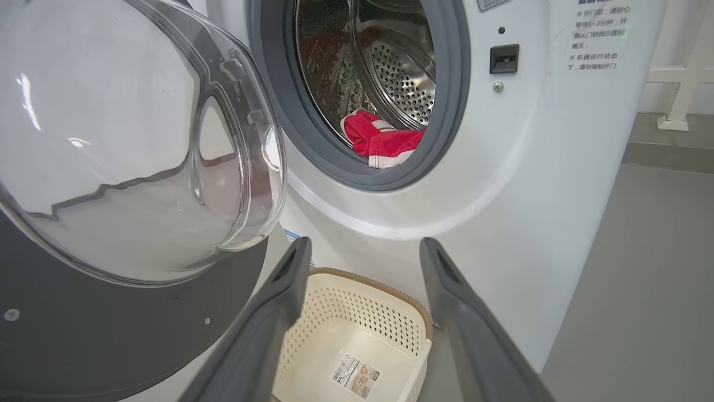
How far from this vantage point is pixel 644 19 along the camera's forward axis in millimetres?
154

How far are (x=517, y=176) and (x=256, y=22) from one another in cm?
39.2

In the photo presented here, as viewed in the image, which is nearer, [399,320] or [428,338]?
[428,338]

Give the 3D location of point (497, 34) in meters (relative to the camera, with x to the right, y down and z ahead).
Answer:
(0.117, -0.138, 0.221)

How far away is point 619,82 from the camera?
6.99 inches

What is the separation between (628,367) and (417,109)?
2.004 ft

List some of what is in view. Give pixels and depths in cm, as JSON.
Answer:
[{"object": "drum", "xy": [402, 72], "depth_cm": 63.1}]

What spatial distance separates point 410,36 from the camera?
576mm

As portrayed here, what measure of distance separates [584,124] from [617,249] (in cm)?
56.1

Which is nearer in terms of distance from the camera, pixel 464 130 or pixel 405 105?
pixel 464 130

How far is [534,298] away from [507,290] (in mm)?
30

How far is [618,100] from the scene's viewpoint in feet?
0.60

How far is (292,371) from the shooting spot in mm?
521

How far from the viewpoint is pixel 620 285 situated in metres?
0.51

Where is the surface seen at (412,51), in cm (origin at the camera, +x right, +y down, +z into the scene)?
(12.4, -32.9, 59.4)

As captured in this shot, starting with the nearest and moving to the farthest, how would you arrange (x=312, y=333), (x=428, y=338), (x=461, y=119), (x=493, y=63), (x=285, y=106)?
(x=493, y=63) < (x=461, y=119) < (x=428, y=338) < (x=285, y=106) < (x=312, y=333)

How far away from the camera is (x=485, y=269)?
13.91 inches

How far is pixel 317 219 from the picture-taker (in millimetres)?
560
